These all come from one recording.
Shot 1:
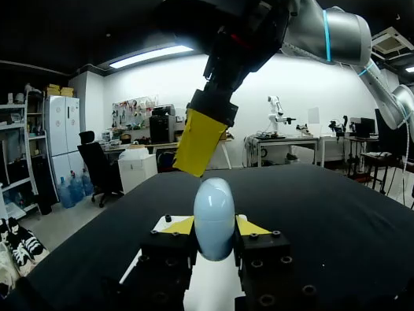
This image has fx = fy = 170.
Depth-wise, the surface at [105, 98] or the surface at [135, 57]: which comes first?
The surface at [135, 57].
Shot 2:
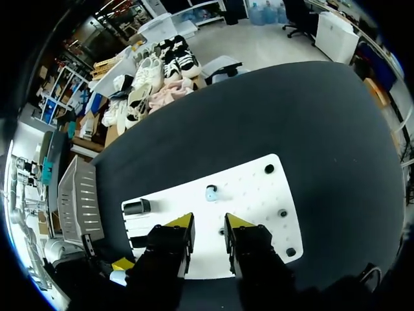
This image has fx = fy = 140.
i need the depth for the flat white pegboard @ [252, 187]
Around 0.17 meters.
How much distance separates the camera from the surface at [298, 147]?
Around 0.17 meters.
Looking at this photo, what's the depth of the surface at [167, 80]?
Around 0.58 meters.
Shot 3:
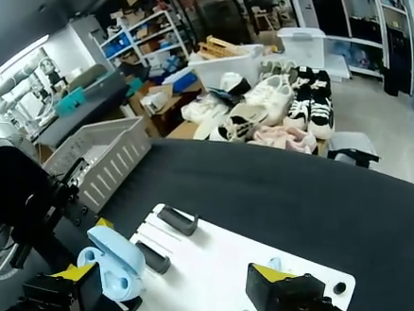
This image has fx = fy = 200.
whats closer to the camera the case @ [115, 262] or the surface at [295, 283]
The surface at [295, 283].
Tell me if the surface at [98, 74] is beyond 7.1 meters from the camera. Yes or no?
No.
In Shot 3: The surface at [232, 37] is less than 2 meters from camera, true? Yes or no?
No.
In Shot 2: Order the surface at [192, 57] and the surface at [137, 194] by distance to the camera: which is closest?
The surface at [137, 194].
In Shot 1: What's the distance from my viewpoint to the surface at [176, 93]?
Around 3.05 meters.
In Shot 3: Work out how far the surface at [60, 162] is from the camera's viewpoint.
Around 0.52 meters.
